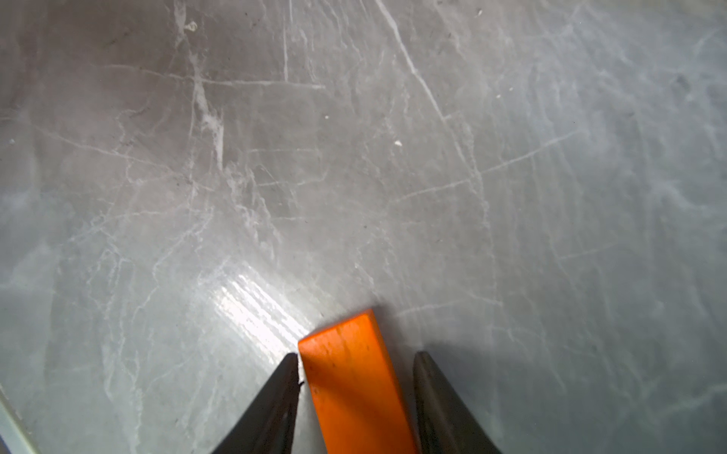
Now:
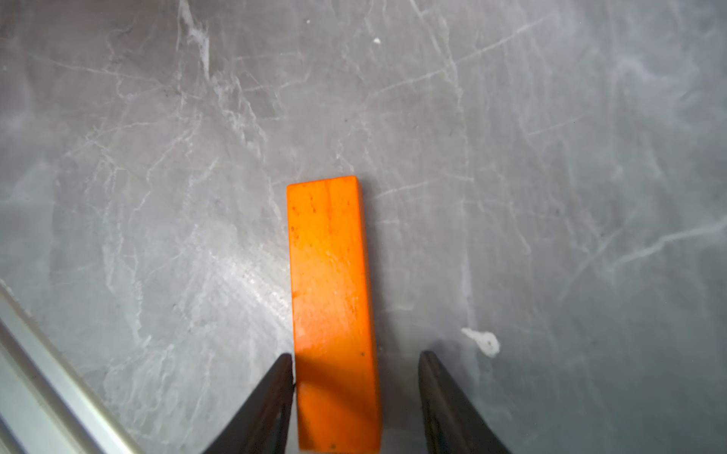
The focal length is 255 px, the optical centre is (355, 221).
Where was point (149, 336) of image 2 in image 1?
[148, 453]
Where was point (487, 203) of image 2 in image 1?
[517, 332]
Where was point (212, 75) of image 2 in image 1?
[226, 166]
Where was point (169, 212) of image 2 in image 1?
[175, 313]
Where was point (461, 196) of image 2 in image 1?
[489, 322]
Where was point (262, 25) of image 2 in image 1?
[278, 117]
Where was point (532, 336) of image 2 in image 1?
out of view
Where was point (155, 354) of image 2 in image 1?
out of view
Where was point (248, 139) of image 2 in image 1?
[261, 238]
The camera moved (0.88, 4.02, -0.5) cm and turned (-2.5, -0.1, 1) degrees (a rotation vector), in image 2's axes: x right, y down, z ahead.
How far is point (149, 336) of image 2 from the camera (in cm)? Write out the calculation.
Same point in image 1: (148, 453)
Lens distortion: small, but non-square pixels can throw off triangulation
Depth by eye ≈ 11.8 cm
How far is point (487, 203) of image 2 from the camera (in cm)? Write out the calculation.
Same point in image 1: (517, 332)
Lens distortion: small, but non-square pixels can throw off triangulation
Depth by eye ≈ 10.1 cm
